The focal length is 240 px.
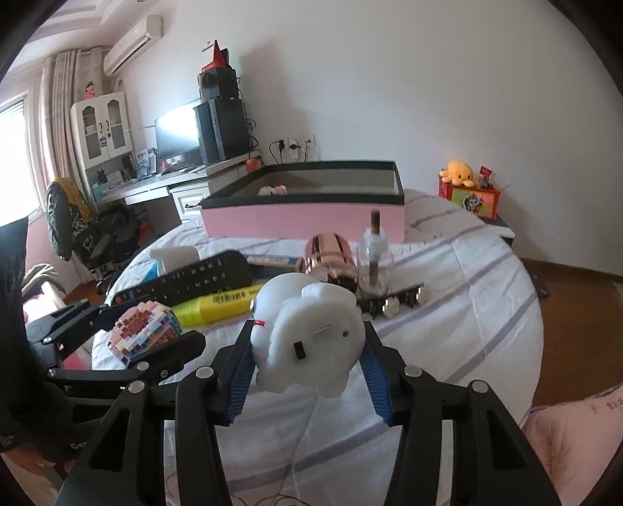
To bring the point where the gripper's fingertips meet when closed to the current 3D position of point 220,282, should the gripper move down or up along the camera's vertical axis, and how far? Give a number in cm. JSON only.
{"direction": "up", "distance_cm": 2.2}

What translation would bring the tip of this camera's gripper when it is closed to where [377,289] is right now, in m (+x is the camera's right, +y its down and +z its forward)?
(0.057, -0.018, 0.060)

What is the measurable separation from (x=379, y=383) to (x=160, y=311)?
0.131 m

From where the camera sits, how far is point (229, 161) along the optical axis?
3.694 feet

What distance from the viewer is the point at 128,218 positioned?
1.675m

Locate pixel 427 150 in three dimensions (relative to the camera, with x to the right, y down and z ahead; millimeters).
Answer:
(666, -641, 1095)

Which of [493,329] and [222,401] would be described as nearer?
[222,401]

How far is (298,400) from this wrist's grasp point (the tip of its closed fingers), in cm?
4.2

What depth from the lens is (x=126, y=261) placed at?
1592 mm

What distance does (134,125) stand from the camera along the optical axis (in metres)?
1.557

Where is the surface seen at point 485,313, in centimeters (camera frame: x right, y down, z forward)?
(14.6, 3.8, 15.3)

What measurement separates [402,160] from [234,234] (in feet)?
3.914

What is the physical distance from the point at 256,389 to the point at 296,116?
1445 millimetres

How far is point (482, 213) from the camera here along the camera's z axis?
98.1 centimetres

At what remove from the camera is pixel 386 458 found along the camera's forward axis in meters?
0.086

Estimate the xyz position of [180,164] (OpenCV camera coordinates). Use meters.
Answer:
(-0.934, -0.759, 1.489)

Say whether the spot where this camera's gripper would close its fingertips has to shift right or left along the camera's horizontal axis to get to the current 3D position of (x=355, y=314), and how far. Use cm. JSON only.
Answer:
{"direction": "right", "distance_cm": 1.9}

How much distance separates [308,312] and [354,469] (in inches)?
3.35

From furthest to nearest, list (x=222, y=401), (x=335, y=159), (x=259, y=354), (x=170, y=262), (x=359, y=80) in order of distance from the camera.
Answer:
(x=335, y=159), (x=359, y=80), (x=170, y=262), (x=259, y=354), (x=222, y=401)

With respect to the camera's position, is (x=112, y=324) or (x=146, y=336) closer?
(x=146, y=336)

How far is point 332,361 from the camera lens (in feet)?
0.318

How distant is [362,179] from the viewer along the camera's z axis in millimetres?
449

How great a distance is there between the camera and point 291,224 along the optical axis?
0.294 meters

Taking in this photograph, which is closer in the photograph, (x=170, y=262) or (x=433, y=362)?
(x=433, y=362)

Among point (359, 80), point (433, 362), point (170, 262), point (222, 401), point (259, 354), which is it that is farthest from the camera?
point (359, 80)

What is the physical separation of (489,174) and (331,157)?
94.2 cm

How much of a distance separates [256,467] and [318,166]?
19.27 inches
